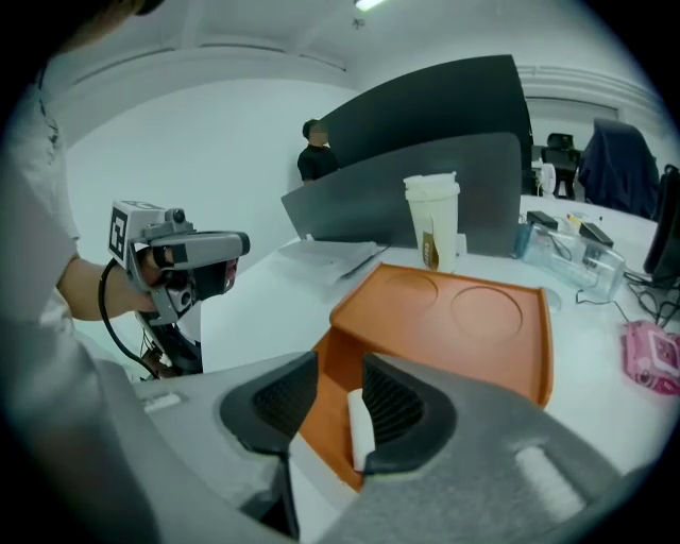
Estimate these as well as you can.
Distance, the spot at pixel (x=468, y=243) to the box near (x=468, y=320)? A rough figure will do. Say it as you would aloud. two hundred fifty-three millimetres
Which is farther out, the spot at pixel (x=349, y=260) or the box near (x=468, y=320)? the spot at pixel (x=349, y=260)
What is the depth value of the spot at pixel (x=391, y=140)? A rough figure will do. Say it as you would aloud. four hundred three millimetres
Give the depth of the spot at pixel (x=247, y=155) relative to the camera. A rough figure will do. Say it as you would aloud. one thousand one hundred ninety-six millimetres
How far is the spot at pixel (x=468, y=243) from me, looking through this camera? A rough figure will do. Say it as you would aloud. three hundred thirteen millimetres
